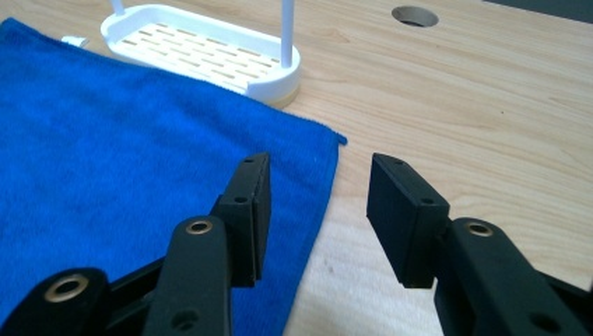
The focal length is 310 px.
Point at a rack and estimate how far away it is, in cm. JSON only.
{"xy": [203, 53], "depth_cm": 23.9}
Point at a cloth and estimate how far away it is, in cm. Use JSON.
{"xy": [140, 161], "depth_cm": 18.0}
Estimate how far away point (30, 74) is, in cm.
22.8
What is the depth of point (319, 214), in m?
0.163
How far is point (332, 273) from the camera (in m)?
0.147
